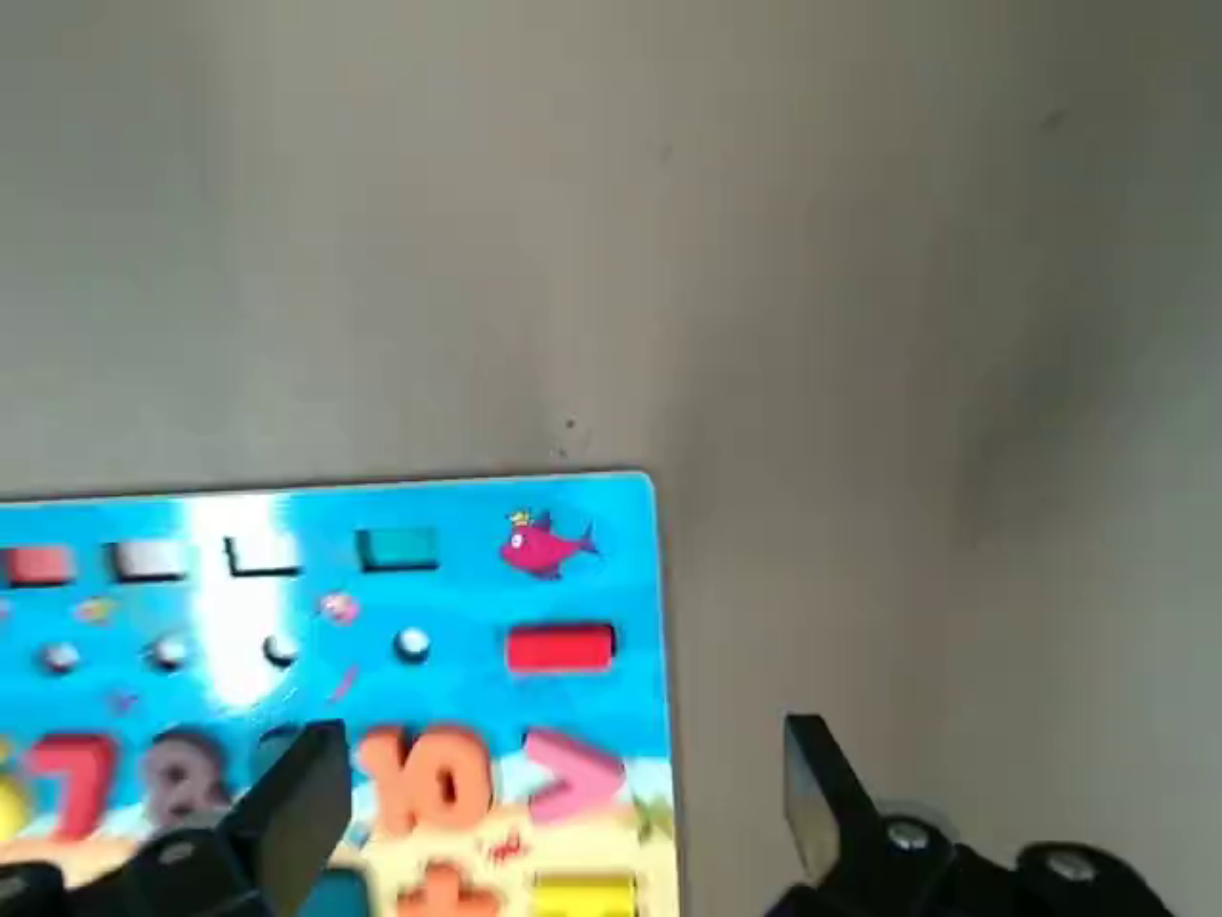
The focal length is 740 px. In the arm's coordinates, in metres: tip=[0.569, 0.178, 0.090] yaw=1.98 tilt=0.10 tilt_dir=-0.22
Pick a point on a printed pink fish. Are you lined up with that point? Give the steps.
Printed pink fish: at (531, 549)
Going straight down, the gripper lands at: (601, 591)
Gap right in the image ≈ -0.020 m
Gap up in the image ≈ 0.013 m
Image right, in the arm's axes = (cos(yaw), sin(yaw)) = (cos(1.98), sin(1.98)) = (-0.398, 0.917)
Image up, in the arm's axes = (-sin(yaw), cos(yaw)) = (-0.917, -0.398)
Move = gap right × image right + gap up × image up = -0.020 × (-0.398, 0.917) + 0.013 × (-0.917, -0.398) = (-0.004, -0.024) m
Target = tip + move = (0.569, 0.178) + (-0.004, -0.024) = (0.565, 0.154) m
Distance to move = √((-0.004)² + (-0.024)²) = 0.024 m
Lined up (within 0.02 m)? 0.024 ≥ 0.02, so no
